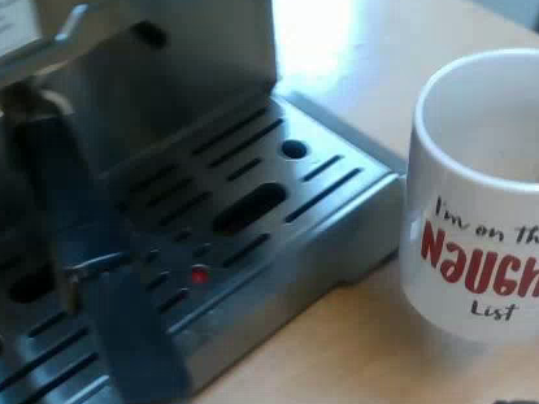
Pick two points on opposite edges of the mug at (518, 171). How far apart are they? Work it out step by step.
True size ≈ 12.7 cm
Edges: (500, 343), (531, 49)
Size in the image = sqrt((531 - 500)^2 + (343 - 49)^2) = 296 px
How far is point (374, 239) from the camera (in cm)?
46.5
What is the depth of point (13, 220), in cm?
42.5
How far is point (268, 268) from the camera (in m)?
0.421
